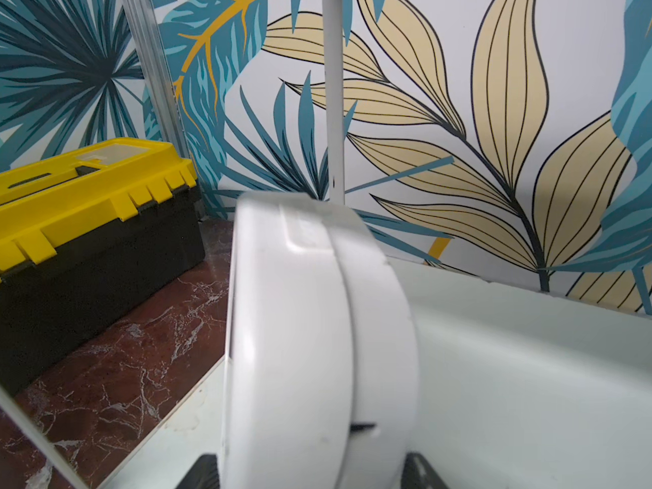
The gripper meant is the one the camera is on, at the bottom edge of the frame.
Prompt: How big is the gap between the gripper tips and the white square clock at 319,355?
A) 66 mm
B) 100 mm
C) 43 mm
Response: C) 43 mm

